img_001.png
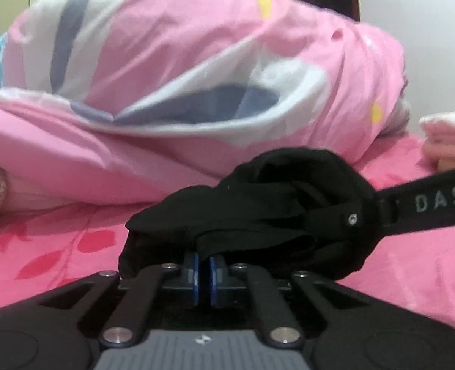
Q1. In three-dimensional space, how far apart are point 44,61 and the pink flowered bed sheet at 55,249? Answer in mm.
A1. Straight-line distance, point 44,61 to the pink flowered bed sheet at 55,249: 252 mm.

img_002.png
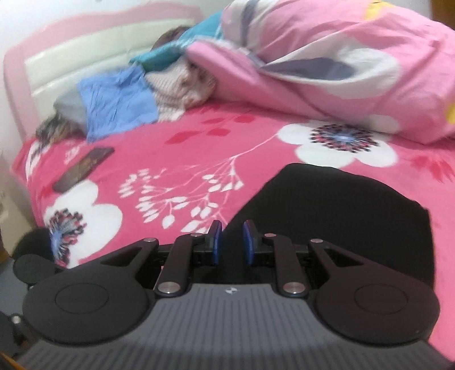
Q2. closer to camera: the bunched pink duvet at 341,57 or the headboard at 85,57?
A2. Depth-wise, of the bunched pink duvet at 341,57 and the headboard at 85,57, the nearer is the bunched pink duvet.

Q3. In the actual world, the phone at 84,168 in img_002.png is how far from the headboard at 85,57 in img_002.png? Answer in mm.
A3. The actual distance between the phone at 84,168 in img_002.png and the headboard at 85,57 in img_002.png is close to 939 mm.

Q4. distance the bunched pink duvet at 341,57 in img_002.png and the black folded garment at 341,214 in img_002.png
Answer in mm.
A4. The actual distance between the bunched pink duvet at 341,57 in img_002.png and the black folded garment at 341,214 in img_002.png is close to 310 mm.

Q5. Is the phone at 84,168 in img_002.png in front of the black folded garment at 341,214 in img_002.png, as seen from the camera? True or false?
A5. False.

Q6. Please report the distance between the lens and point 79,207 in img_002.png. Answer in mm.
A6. The picture puts point 79,207 in img_002.png at a depth of 280 mm.

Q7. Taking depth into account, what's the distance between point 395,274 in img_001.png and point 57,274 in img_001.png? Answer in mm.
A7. The distance from point 395,274 in img_001.png to point 57,274 in img_001.png is 340 mm.

